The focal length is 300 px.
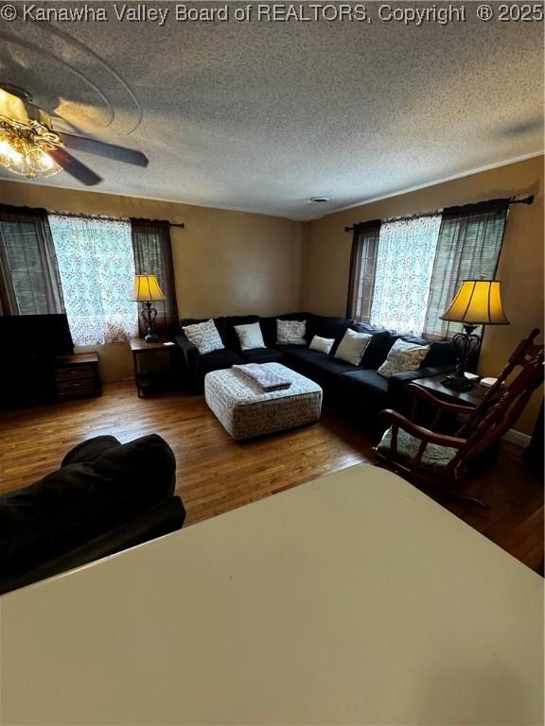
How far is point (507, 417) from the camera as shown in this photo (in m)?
1.49

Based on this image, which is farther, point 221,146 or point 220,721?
point 221,146

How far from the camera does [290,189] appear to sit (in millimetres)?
3305

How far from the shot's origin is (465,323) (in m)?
2.34

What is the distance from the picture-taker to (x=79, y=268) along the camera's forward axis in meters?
3.52

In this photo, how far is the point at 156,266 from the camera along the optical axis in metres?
3.92

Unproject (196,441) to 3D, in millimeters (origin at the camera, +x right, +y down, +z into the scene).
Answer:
(-680, 706, 2705)

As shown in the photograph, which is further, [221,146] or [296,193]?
[296,193]

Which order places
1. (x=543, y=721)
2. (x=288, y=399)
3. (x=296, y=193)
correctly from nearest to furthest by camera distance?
1. (x=543, y=721)
2. (x=288, y=399)
3. (x=296, y=193)

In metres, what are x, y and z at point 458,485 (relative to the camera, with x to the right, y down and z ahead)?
(1.17, 0.77, 1.91)

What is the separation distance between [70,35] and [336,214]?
3657 mm

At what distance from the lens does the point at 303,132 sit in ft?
6.66

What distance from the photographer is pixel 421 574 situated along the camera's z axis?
0.59 metres

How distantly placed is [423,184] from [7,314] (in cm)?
463

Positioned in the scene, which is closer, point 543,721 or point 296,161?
point 543,721

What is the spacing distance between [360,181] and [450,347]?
1.87m

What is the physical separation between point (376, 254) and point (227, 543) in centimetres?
379

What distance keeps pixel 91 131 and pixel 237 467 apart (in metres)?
2.56

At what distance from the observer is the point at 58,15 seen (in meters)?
1.15

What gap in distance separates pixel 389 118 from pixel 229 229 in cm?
285

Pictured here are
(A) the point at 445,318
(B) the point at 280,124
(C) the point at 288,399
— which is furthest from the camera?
(C) the point at 288,399

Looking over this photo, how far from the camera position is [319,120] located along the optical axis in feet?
6.16

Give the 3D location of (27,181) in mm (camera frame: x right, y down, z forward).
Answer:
(-2559, -1905, 3168)
